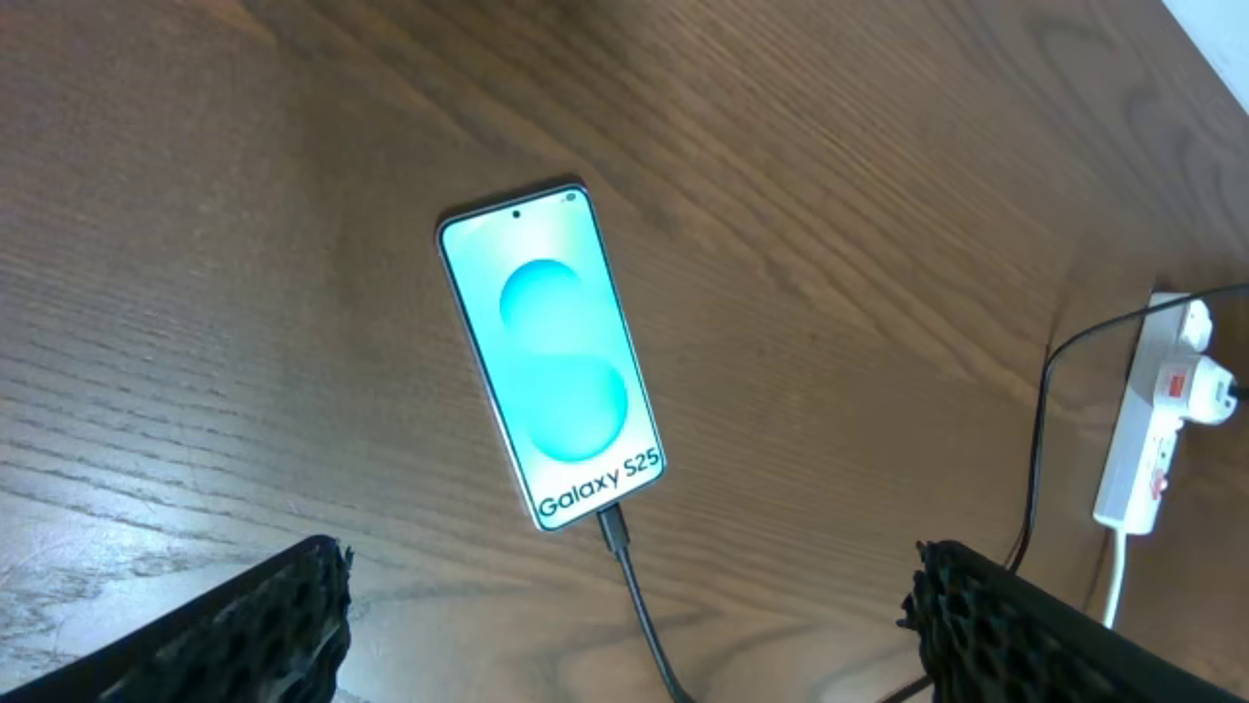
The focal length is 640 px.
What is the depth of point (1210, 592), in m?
0.67
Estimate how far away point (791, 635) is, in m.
0.38
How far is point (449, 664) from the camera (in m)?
0.28
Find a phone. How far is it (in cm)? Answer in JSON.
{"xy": [522, 250], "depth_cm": 26.8}
